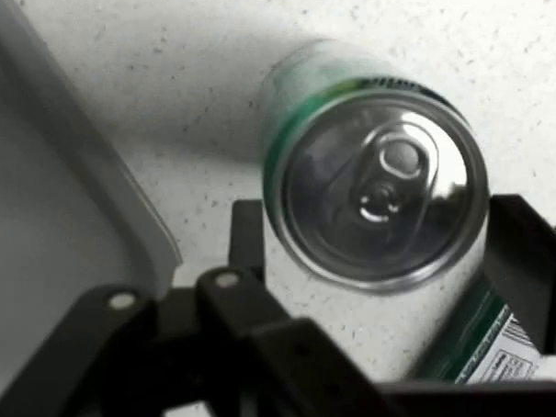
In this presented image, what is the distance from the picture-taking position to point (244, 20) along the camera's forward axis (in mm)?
245

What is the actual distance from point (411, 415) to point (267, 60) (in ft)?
0.600

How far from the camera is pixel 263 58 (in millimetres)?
252

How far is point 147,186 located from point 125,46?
5.6 cm

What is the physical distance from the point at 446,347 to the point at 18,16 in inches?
8.95

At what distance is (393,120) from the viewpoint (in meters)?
0.163

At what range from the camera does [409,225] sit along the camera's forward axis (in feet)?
0.567

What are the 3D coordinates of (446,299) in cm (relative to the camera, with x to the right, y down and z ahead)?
(7.7, 4.1, 31.3)

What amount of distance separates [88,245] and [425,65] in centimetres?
15.2

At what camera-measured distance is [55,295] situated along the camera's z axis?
0.886ft

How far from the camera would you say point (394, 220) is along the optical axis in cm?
17.2

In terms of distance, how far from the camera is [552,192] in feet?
0.992

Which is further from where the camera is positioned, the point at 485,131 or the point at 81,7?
the point at 485,131

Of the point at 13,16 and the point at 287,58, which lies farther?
the point at 287,58

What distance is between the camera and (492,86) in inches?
10.87

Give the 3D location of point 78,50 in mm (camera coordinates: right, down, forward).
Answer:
(-72, -57, 237)

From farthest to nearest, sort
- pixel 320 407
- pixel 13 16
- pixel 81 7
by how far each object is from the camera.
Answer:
pixel 81 7 → pixel 13 16 → pixel 320 407

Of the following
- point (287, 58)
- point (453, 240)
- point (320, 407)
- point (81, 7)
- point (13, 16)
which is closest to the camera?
point (320, 407)

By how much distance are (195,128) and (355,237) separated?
10.7 cm

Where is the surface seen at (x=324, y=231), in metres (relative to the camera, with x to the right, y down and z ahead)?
(0.012, 0.005, 0.170)

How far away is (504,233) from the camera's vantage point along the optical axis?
0.159 meters

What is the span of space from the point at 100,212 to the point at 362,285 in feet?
0.412

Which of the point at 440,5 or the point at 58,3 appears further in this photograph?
the point at 440,5
